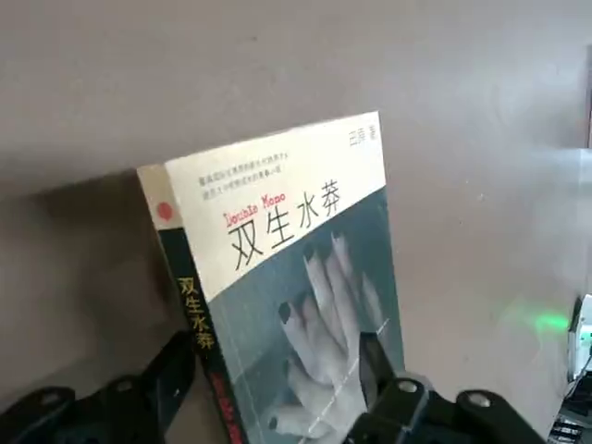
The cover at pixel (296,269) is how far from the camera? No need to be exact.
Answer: 170 millimetres
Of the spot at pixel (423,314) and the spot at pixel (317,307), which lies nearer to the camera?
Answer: The spot at pixel (317,307)
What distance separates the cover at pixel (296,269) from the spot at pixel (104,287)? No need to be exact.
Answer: 82 millimetres
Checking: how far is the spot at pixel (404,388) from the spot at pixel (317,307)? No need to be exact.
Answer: 88 millimetres
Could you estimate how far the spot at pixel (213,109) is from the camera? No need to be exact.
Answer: 170 millimetres
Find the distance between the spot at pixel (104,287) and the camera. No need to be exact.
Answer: 144 millimetres
